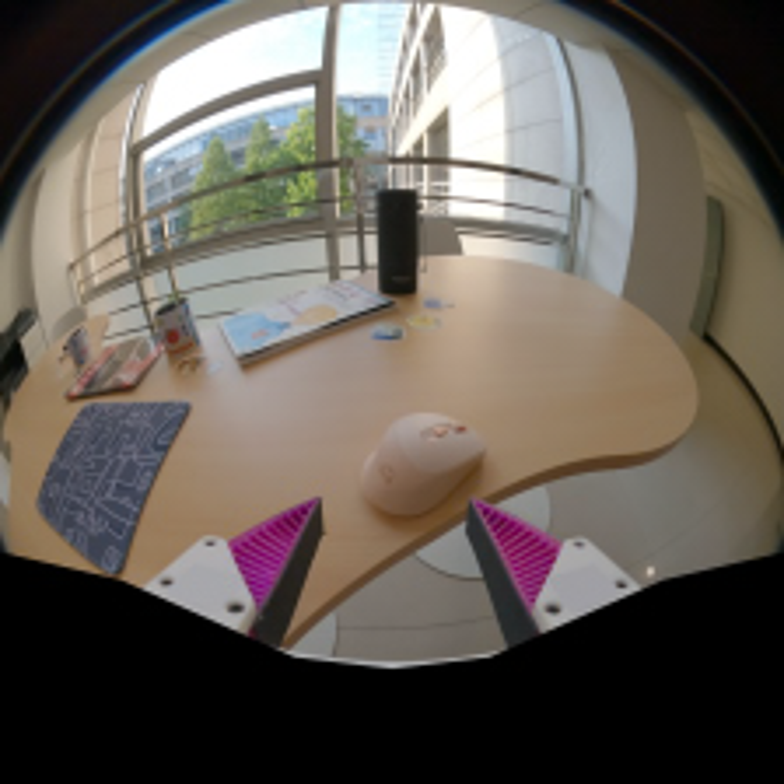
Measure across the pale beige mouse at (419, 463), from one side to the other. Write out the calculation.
Physical size ≈ 6.8 cm
Opposite edges: (387, 431), (449, 493)
Size in pixels = √((449 − 387)² + (493 − 431)²) = 88 px
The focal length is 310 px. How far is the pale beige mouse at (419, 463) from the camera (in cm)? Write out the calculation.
Distance = focal length × physical size ÷ size in pixels = 310 × 6.8 ÷ 88 = 24.0 cm
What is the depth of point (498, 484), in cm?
24.5
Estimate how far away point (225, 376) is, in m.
0.381
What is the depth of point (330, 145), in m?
1.240
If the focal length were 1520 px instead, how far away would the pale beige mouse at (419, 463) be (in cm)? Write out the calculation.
Distance = focal length × physical size ÷ size in pixels = 1520 × 6.8 ÷ 88 = 117.5 cm
